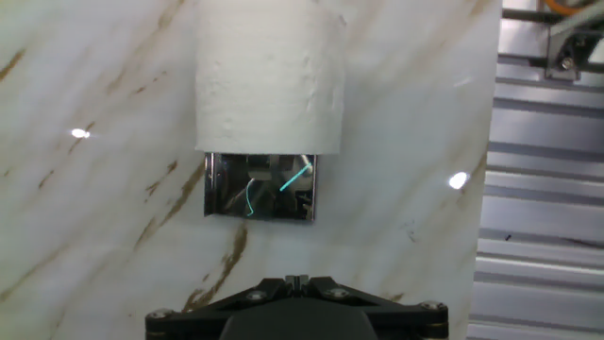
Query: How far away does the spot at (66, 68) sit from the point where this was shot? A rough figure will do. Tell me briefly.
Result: I'd estimate 40 cm.
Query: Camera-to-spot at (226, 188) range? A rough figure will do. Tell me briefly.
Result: I'd say 39 cm.
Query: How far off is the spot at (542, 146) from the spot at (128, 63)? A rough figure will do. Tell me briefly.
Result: Estimated: 39 cm.
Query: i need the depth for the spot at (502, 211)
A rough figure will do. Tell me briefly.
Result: 40 cm.
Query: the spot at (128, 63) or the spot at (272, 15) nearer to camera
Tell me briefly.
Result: Should be the spot at (272, 15).
